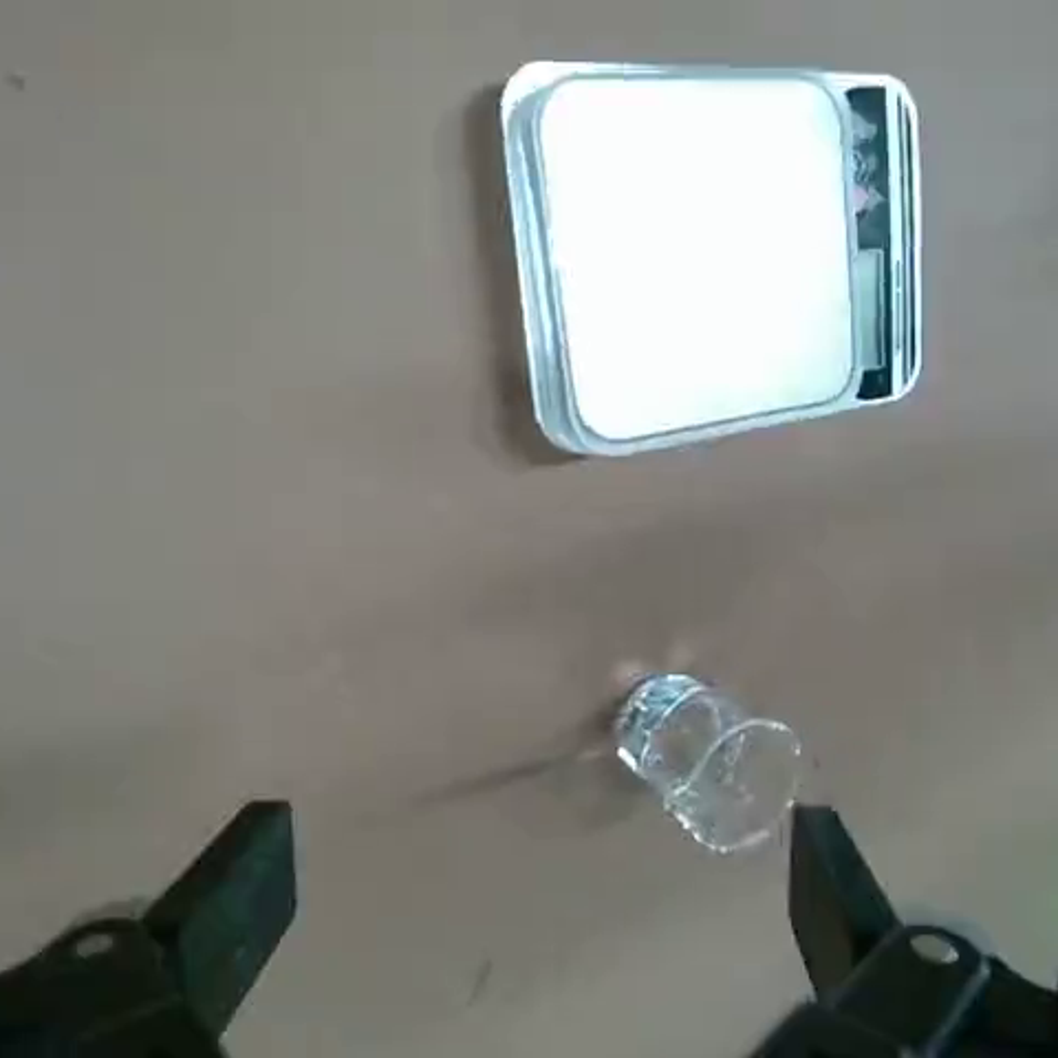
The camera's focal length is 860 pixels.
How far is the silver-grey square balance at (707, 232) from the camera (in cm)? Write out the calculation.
Actual size ≈ 14.3 cm
Opposite edges: (689, 68), (729, 431)
Size in pixels = √((729 − 689)² + (431 − 68)²) = 365 px
Distance = focal length × actual size / size in pixels = 860 × 14.3 / 365 = 33.7 cm
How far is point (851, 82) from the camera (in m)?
0.375
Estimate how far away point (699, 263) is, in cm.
34.3
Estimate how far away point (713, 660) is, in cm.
42.3
